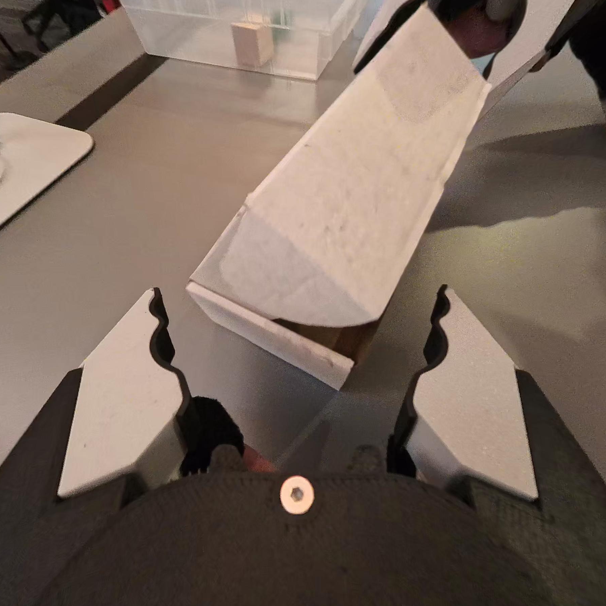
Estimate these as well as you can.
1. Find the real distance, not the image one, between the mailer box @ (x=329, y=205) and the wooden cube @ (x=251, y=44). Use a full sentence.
The estimated distance from the wooden cube @ (x=251, y=44) to the mailer box @ (x=329, y=205) is 40.8 cm.
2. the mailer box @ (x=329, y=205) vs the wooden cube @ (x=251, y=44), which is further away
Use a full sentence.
Measured from the camera, the farther of the mailer box @ (x=329, y=205) and the wooden cube @ (x=251, y=44) is the wooden cube.
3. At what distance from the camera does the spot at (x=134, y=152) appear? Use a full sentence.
The depth at the spot at (x=134, y=152) is 29.8 cm.
